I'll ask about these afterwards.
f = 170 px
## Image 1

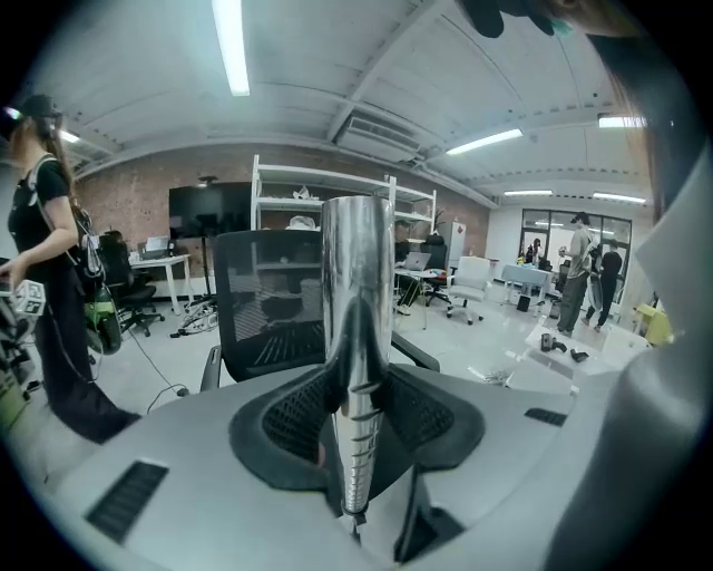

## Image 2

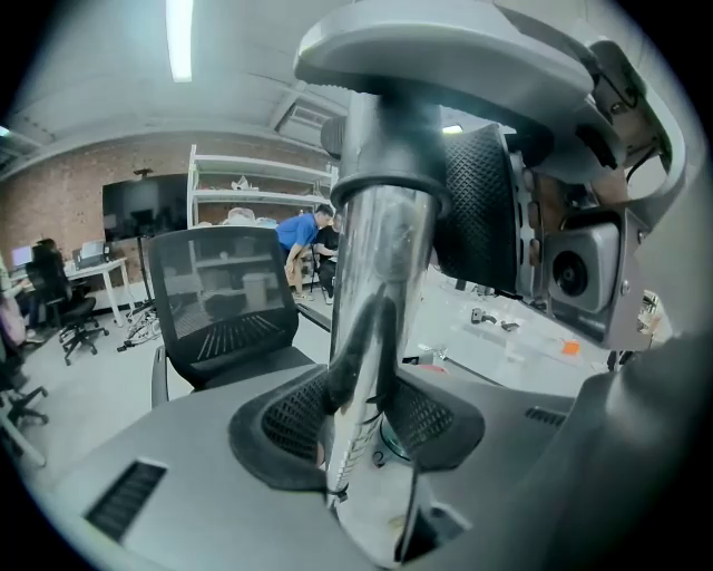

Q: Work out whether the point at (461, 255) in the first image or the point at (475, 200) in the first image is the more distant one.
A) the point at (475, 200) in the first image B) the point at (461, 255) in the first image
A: A
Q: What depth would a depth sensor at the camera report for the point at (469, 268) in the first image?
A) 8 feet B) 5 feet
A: A
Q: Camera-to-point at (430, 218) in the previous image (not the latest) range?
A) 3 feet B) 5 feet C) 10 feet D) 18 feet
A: C
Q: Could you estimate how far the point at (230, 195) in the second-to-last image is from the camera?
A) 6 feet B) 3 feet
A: A
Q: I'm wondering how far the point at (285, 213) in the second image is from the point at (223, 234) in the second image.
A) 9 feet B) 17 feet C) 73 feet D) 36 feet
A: A
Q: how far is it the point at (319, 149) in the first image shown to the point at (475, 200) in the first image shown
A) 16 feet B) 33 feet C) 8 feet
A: A
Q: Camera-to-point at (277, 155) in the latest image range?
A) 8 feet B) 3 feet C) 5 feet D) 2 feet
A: A
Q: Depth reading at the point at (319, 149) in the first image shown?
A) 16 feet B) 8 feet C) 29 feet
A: B
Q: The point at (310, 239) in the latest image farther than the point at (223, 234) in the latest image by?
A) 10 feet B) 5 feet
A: B
